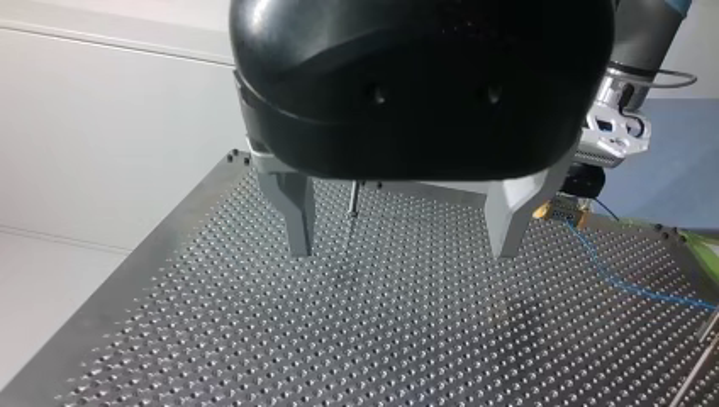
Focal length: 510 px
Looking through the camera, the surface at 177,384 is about 48.8 cm away.
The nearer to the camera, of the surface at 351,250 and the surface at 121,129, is the surface at 351,250.
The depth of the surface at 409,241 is 76.1 cm.
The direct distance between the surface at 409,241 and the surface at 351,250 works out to 9.3 cm.
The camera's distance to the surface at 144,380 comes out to 48.7 cm.
